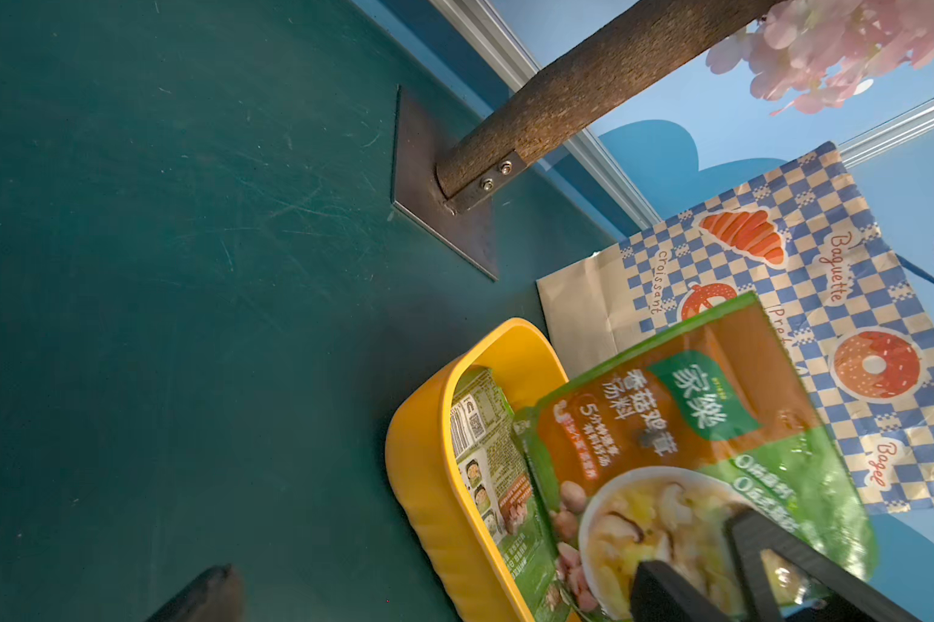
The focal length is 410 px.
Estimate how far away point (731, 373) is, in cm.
23.0
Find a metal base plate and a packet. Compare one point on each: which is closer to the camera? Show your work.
Metal base plate: at (421, 140), depth ≈ 36.4 cm
Packet: at (684, 435), depth ≈ 23.8 cm
Comparison: 23.8 < 36.4
Answer: packet
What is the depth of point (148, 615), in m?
0.15
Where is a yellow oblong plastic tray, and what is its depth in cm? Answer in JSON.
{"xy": [514, 349], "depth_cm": 30.1}
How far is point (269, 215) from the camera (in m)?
0.23
